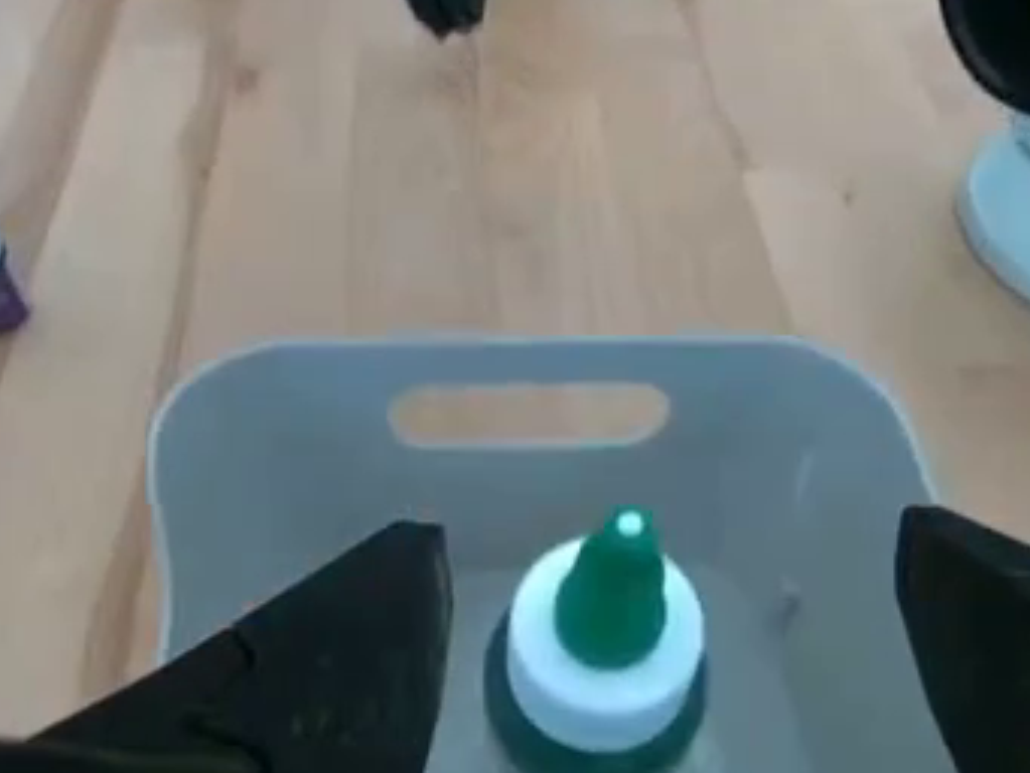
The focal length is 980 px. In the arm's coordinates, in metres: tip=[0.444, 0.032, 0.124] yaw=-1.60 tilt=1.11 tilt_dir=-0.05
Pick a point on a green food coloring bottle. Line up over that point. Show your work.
Green food coloring bottle: pixel (596, 689)
Going straight down, the gripper lands at: (662, 622)
Error right in the picture ≈ -0.008 m
Error up in the picture ≈ -0.003 m
Picture right, in the arm's axes = (cos(yaw), sin(yaw)) = (cos(-1.60), sin(-1.60)) = (-0.029, -1.000)
Picture up, in the arm's axes = (-sin(yaw), cos(yaw)) = (1.000, -0.029)
Move = error right * picture right + error up * picture up = -0.008 * (-0.029, -1.000) + (-0.003) * (1.000, -0.029) = (-0.003, 0.008) m
Goal = tip + move = (0.444, 0.032) + (-0.003, 0.008) = (0.441, 0.040) m
Length of the move = sqrt((-0.003)^2 + 0.008^2) = 0.009 m
Already lined up (within 0.02 m)? 0.009 < 0.02, so yes
